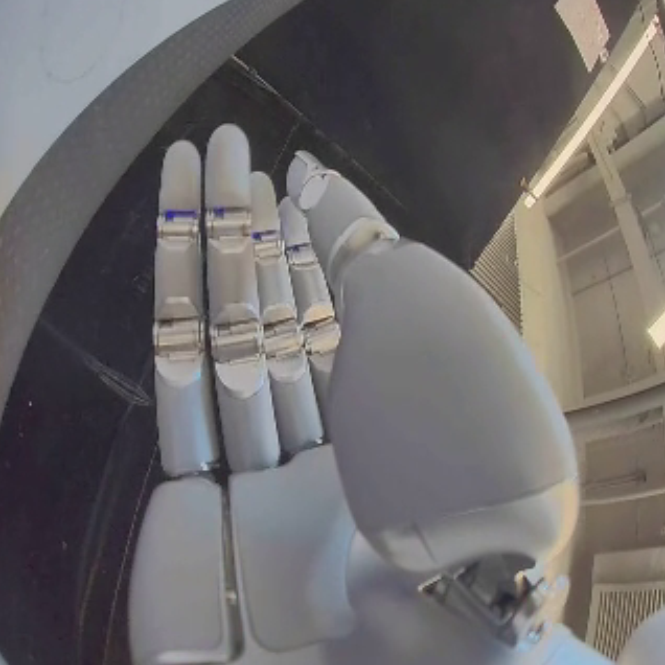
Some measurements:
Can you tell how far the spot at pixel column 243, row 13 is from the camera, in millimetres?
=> 245 mm
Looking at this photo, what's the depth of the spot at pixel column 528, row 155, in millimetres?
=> 853 mm
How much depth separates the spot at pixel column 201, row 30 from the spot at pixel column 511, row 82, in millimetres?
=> 510 mm
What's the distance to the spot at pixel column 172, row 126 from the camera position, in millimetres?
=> 707 mm
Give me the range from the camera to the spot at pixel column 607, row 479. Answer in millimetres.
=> 1485 mm
